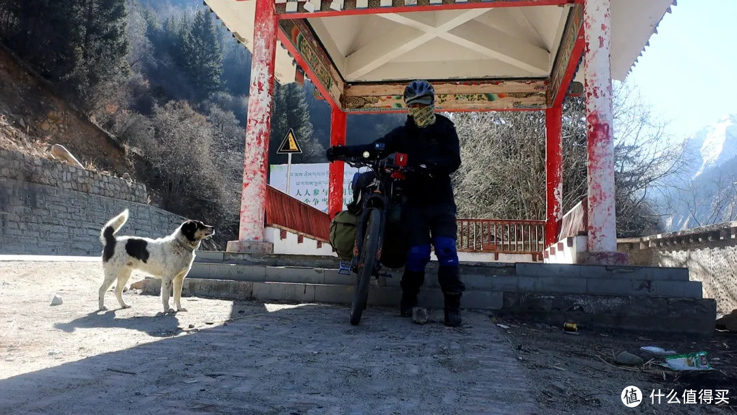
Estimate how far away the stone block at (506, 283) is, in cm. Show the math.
Edge pixels: (487, 282), (519, 281)
Actual span ~ 34.9 cm
Span in the image = sqrt((519 - 487)**2 + (282 - 281)**2) = 32 px
Focal length ~ 500 px
Distance from the camera = focal length * actual span / span in the image = 500 * 34.9 / 32 = 545.3 cm
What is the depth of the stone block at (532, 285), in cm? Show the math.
Edge pixels: (517, 277), (551, 278)
Actual span ~ 36.1 cm
Span in the image = sqrt((551 - 517)**2 + (278 - 277)**2) = 34 px
Distance from the camera = focal length * actual span / span in the image = 500 * 36.1 / 34 = 530.9 cm
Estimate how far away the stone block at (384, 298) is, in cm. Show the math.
Edge pixels: (368, 296), (400, 297)
Actual span ~ 33.8 cm
Span in the image = sqrt((400 - 368)**2 + (297 - 296)**2) = 32 px
Distance from the camera = focal length * actual span / span in the image = 500 * 33.8 / 32 = 528.1 cm
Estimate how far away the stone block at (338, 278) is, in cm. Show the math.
Edge pixels: (322, 276), (356, 278)
Actual span ~ 38.5 cm
Span in the image = sqrt((356 - 322)**2 + (278 - 276)**2) = 34 px
Distance from the camera = focal length * actual span / span in the image = 500 * 38.5 / 34 = 566.2 cm
